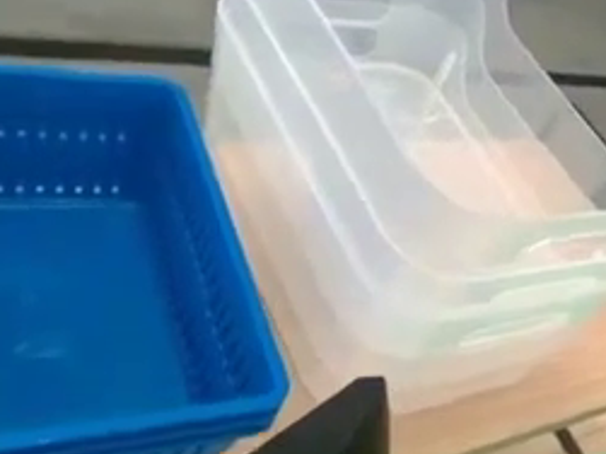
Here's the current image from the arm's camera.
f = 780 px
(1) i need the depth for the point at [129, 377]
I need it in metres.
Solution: ~0.296m.
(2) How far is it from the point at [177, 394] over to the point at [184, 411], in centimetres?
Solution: ~6.9cm.
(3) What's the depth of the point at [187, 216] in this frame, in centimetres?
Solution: ~31.1cm.
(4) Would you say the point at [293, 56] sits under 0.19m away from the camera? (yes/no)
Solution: No.
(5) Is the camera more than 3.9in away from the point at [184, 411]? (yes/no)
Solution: Yes.
